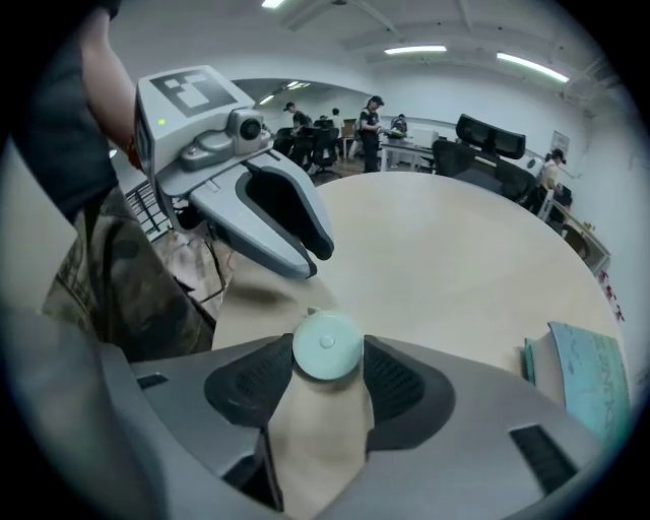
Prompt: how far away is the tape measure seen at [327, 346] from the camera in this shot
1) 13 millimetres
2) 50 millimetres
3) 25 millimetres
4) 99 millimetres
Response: 4

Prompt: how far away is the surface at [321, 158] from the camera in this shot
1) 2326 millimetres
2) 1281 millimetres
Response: 1

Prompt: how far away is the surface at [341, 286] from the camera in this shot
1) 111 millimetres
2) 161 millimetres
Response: 2

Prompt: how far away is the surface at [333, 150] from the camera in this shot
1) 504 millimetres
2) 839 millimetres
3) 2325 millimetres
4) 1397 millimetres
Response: 3

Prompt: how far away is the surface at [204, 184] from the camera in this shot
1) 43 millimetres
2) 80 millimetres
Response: 2

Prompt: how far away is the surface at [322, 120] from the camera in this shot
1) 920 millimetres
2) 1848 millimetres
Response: 2

